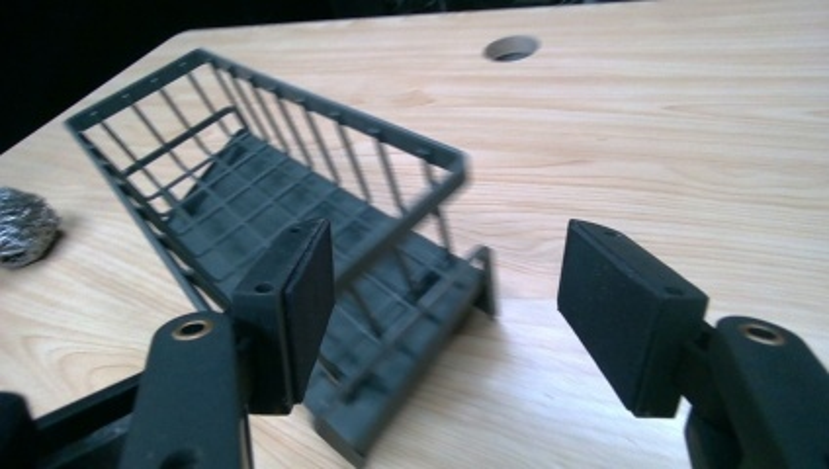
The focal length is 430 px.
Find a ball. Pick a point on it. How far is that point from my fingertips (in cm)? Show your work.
Where the fingertips would meet: at (447, 259), depth ≈ 11.2 cm
Ball: at (26, 229), depth ≈ 31.8 cm
Forward = object depth - fingertip depth = 31.8 - 11.2 = 20.6 cm
Right of the fingertips ≈ -30.1 cm
Down from the fingertips ≈ -1.0 cm
Straight-line distance = √(forward² + right² + down²) = √(20.6² + (-30.1)² + (-1.0)²) = 36.5 cm
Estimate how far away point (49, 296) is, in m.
0.302
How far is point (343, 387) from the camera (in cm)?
17.3
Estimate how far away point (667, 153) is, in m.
0.257
